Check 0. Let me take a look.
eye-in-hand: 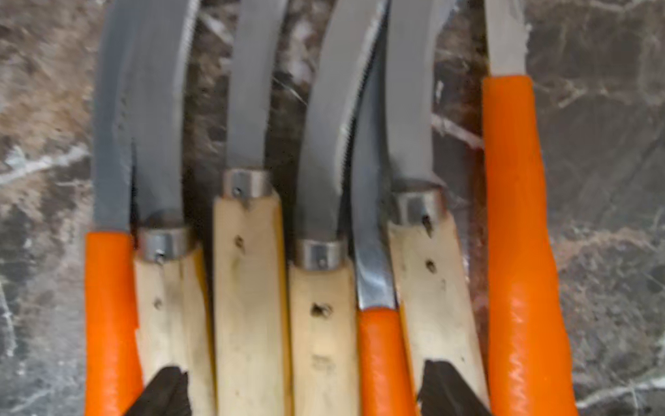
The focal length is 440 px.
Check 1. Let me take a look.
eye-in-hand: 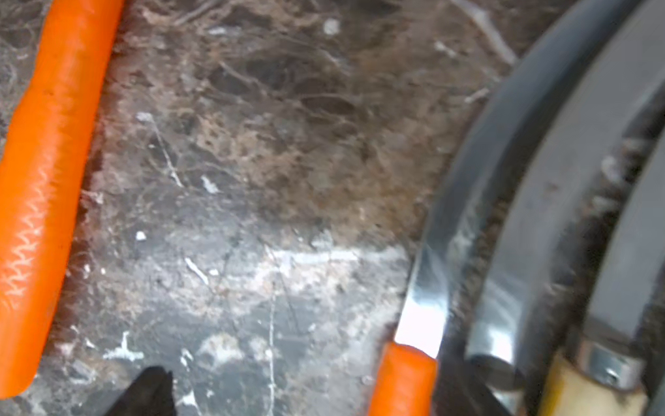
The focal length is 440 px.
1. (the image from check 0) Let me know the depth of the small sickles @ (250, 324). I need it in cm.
13.2 centimetres, roughly.
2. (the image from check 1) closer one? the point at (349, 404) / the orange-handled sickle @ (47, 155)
The orange-handled sickle @ (47, 155) is nearer.
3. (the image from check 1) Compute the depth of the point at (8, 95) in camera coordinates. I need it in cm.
Roughly 12.8 centimetres from the viewpoint.
